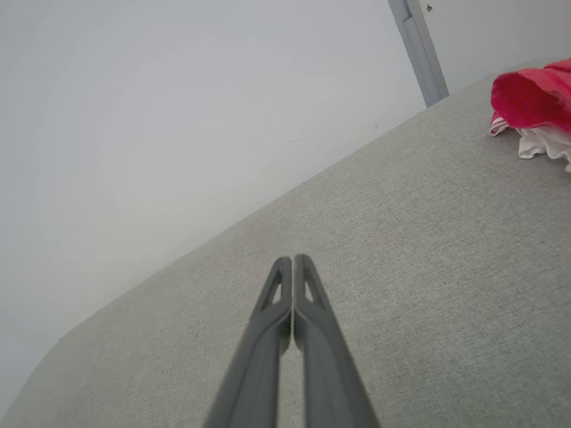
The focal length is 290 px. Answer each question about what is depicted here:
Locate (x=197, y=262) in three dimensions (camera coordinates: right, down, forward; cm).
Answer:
(-13.3, 7.5, 44.8)

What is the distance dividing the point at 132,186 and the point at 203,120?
210mm

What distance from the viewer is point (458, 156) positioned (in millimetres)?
289

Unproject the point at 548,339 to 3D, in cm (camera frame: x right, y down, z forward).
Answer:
(13.6, 6.5, 14.7)

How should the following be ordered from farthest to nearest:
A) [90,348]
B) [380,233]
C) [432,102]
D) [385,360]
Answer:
[432,102], [90,348], [380,233], [385,360]

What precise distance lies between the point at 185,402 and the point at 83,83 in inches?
22.34

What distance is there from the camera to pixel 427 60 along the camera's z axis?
567 millimetres

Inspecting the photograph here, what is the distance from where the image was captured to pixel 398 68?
56.0cm

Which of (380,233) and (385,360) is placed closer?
(385,360)

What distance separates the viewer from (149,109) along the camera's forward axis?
1.848 feet

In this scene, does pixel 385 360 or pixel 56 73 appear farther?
pixel 56 73

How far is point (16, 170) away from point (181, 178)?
12.46 inches

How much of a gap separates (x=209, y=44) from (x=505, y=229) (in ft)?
1.748

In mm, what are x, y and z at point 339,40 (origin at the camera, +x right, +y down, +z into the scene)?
(98, -317, 532)

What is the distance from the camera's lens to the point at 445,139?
32.6 cm

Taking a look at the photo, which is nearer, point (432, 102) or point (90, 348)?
point (90, 348)

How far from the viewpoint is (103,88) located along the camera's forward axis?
1.772ft

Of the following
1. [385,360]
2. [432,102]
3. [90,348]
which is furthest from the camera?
[432,102]

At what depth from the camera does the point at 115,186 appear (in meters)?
0.620

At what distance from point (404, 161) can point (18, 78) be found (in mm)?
657

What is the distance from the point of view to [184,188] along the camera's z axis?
0.635 m

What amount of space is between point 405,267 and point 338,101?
0.445 m

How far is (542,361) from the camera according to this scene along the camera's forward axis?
14.3cm
